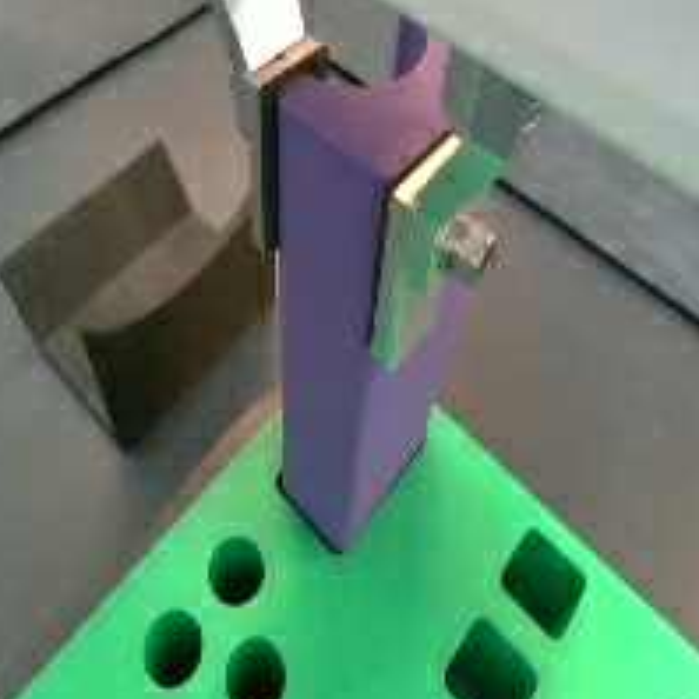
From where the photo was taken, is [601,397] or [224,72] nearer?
[601,397]

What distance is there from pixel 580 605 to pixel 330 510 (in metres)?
0.102

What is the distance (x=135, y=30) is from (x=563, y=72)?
48.1 centimetres

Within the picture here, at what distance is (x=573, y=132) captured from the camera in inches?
15.49

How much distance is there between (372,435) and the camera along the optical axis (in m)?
0.177

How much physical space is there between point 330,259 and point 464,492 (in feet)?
0.422

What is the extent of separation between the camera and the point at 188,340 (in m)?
0.290

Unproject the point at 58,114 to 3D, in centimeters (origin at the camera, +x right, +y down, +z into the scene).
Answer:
(-22.8, -13.8, 41.9)

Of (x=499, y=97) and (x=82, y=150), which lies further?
(x=82, y=150)

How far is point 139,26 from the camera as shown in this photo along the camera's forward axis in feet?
1.535

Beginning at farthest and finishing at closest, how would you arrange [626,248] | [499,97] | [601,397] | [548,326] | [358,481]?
1. [626,248]
2. [548,326]
3. [601,397]
4. [358,481]
5. [499,97]

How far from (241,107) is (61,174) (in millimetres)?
315

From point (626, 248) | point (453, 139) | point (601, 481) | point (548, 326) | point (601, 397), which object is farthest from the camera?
point (626, 248)

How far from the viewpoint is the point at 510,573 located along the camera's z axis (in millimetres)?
254

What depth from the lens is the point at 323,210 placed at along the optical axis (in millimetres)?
133

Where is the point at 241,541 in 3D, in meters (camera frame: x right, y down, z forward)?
(-0.044, 0.059, 0.219)

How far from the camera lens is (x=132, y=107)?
43.0cm

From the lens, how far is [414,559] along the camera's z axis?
0.725 ft

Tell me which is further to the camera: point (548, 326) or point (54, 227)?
point (548, 326)

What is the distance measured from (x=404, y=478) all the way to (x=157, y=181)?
0.727 ft

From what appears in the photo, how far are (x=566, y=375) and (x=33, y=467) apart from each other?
0.303 metres

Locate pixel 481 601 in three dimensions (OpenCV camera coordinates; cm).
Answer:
(5.1, 7.4, 21.5)

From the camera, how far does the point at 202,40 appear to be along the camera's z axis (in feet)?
1.591
